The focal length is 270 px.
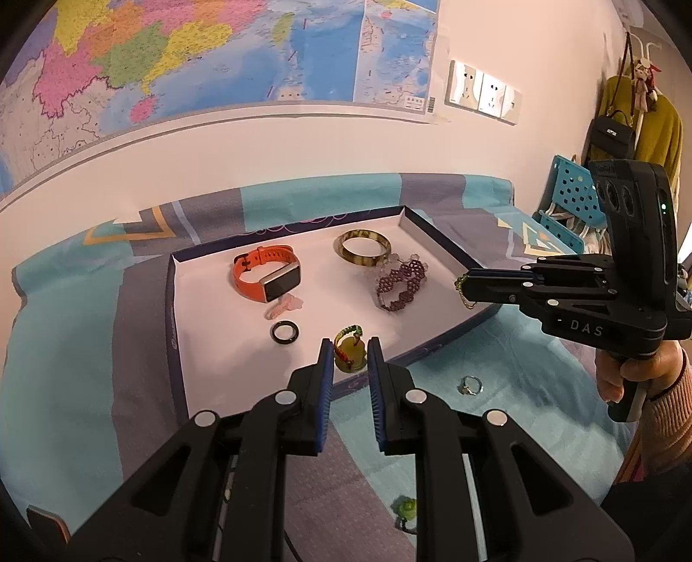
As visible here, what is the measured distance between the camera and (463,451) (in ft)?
0.213

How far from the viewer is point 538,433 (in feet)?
0.496

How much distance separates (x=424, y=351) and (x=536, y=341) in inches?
5.76

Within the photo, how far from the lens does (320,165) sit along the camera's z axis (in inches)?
14.05

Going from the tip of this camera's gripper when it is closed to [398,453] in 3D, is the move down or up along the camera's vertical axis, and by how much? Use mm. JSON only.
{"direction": "down", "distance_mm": 18}

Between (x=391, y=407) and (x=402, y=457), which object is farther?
(x=402, y=457)

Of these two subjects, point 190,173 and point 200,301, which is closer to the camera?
point 200,301

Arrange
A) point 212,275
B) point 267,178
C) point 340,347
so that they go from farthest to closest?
point 267,178
point 212,275
point 340,347

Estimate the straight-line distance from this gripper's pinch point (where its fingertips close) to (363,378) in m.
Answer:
0.049

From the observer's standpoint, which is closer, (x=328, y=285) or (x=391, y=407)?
(x=391, y=407)

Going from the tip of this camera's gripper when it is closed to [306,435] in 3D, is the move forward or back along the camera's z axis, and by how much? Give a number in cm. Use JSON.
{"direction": "back", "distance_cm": 6.3}

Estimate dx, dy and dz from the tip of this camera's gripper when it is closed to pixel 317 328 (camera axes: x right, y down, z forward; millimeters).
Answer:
(-26, 7, 89)

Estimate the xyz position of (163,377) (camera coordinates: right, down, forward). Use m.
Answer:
(-0.145, 0.077, 0.161)

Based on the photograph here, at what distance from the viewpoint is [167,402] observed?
0.147m

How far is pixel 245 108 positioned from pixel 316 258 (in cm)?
21.0

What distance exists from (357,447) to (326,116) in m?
0.371

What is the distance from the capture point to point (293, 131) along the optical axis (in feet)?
1.010

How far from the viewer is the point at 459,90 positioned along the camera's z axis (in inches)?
13.89

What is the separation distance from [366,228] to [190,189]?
0.239m

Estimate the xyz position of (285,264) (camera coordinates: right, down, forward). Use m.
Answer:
(-0.067, -0.015, 0.275)

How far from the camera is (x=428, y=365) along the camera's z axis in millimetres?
203

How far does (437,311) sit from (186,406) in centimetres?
23.0

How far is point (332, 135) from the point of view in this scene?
0.335 metres

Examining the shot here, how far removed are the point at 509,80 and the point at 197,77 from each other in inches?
22.84

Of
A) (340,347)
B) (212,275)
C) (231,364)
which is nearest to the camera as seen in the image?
(340,347)

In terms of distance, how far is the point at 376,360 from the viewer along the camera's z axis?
0.331ft

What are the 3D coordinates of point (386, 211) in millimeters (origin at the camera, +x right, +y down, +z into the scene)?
(51, -89, 340)
